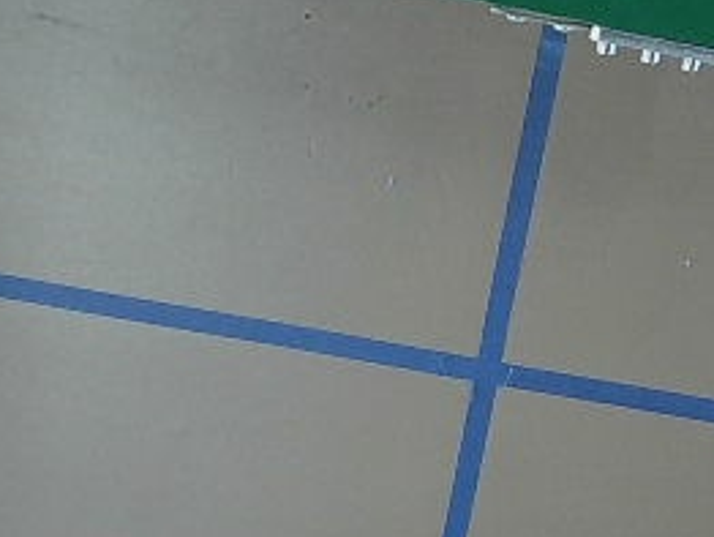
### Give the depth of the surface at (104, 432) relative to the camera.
approximately 54.9 cm

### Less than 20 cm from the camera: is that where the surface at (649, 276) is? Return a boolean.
false

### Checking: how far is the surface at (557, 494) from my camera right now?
approximately 52.9 cm

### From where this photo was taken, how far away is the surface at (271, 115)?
approximately 49.6 cm

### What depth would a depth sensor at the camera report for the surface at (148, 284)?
approximately 52.5 cm

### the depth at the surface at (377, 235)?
approximately 50.5 cm

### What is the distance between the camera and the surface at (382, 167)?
approximately 49.6 cm

